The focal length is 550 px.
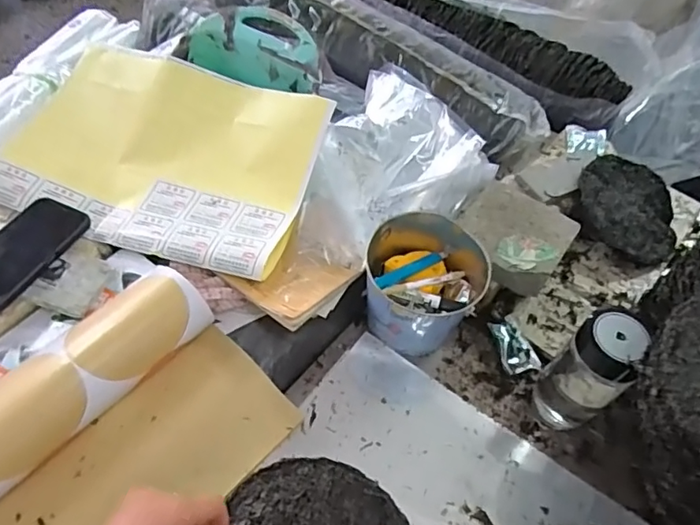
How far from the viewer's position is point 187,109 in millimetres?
788

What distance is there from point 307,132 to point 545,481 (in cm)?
53.8

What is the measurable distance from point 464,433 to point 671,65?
135.0 centimetres

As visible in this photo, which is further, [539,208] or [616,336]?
[539,208]

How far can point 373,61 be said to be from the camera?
3.427 feet

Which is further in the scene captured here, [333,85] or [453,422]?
[333,85]

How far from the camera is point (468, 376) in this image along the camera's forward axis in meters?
0.73

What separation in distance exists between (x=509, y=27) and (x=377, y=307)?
0.76 metres

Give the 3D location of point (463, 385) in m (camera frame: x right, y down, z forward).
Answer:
(0.149, 0.162, 0.725)

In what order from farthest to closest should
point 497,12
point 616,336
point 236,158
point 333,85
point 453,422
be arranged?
point 497,12 → point 333,85 → point 236,158 → point 453,422 → point 616,336

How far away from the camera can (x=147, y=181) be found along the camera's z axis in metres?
0.77

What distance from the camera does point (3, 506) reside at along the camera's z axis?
548 mm

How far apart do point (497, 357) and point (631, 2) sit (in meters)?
2.23

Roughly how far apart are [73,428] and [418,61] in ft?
2.66

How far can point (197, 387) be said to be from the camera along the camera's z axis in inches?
24.93

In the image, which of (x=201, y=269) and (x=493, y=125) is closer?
(x=201, y=269)

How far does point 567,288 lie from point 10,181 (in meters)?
0.78

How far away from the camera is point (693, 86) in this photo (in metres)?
1.40

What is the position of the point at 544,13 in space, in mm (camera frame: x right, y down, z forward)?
(390, -501, 1111)

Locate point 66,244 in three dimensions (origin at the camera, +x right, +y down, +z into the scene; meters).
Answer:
(-0.344, -0.022, 0.672)

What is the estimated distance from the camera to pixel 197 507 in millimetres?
444

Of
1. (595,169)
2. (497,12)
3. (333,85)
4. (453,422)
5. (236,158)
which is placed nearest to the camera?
(453,422)

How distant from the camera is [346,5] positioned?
3.591ft
